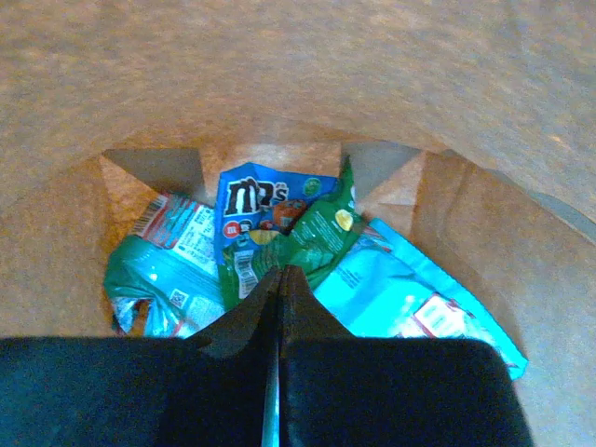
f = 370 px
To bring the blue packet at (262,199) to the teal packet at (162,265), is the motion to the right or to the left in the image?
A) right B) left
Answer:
B
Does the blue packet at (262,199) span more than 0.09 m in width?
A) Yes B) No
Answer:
B
